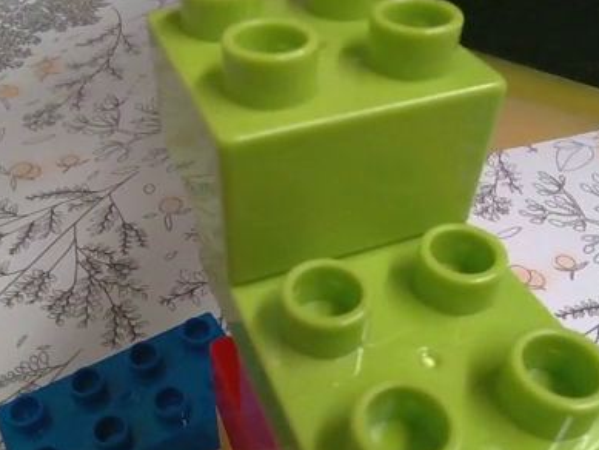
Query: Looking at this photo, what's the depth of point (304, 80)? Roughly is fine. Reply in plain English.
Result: The camera depth at point (304, 80) is 58 mm.
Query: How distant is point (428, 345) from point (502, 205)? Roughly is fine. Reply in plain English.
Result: Point (502, 205) and point (428, 345) sit about 196 mm from each other.
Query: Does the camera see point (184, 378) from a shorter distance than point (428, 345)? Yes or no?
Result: No.
